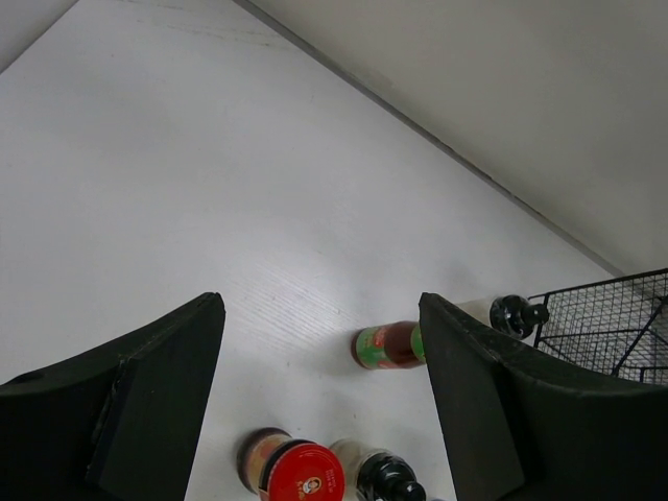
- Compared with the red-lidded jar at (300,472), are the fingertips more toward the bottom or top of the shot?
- Top
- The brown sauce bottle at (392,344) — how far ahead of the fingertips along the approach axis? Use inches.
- 4.7 inches
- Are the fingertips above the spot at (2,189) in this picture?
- No
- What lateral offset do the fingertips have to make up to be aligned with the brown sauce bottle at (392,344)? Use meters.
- 0.066 meters to the right
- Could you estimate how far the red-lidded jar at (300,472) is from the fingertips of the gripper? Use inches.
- 9.3 inches
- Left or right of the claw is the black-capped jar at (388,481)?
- Right
